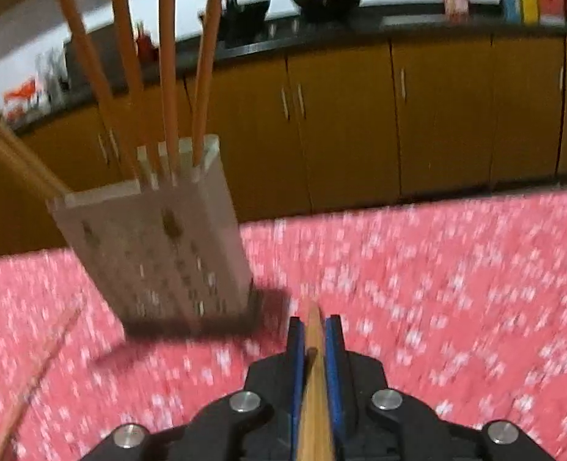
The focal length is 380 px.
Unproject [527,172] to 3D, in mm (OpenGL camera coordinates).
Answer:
(1099, 269, -1428)

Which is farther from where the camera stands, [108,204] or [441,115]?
[441,115]

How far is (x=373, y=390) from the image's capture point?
3.27 inches

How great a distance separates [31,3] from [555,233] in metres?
2.498

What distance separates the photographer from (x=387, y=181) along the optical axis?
147.6 centimetres

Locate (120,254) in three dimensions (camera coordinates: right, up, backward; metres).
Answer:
(-0.121, -0.017, -0.260)

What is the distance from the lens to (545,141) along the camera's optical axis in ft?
4.392

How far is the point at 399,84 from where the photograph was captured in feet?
4.145

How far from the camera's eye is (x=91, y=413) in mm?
245

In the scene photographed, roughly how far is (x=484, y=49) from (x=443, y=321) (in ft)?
4.388

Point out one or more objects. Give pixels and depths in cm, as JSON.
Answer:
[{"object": "thicker tan wooden chopstick", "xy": [314, 425], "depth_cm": 7.7}, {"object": "pale slotted rectangular utensil holder", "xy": [170, 247], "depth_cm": 25.2}]

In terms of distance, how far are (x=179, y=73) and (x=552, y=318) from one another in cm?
134.5

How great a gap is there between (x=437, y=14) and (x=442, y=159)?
2.705 feet

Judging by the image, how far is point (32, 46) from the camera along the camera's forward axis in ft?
5.376

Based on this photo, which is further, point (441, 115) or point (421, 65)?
point (441, 115)

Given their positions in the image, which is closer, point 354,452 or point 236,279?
point 354,452

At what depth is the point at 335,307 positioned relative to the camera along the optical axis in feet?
0.998

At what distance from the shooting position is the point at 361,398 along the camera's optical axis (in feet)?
0.265
